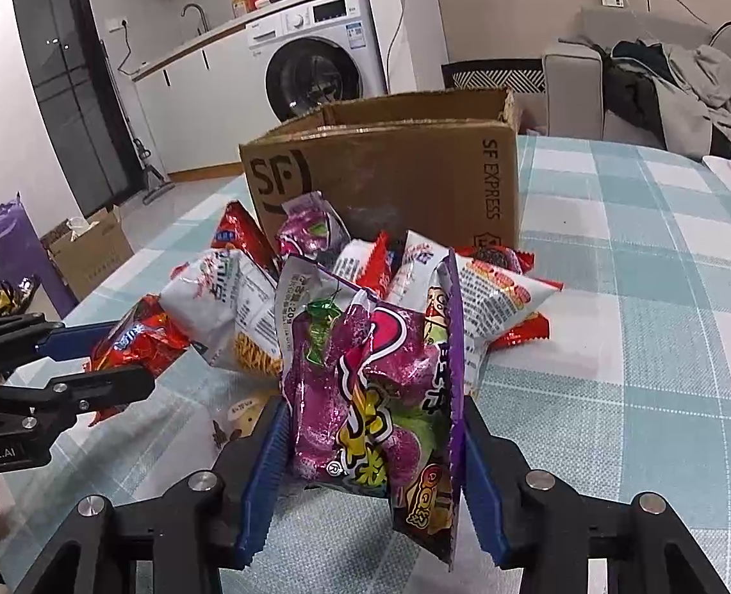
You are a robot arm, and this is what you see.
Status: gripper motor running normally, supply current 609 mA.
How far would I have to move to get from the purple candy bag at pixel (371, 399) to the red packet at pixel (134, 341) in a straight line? 142 millimetres
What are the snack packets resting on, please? A checked tablecloth
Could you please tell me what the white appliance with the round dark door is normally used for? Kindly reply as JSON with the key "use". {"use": "washing clothes"}
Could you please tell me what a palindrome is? A palindrome is a word or phrase that reads the same forwards and backwards.
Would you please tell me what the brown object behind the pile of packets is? It is an open cardboard box.
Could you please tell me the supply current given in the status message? 609 mA
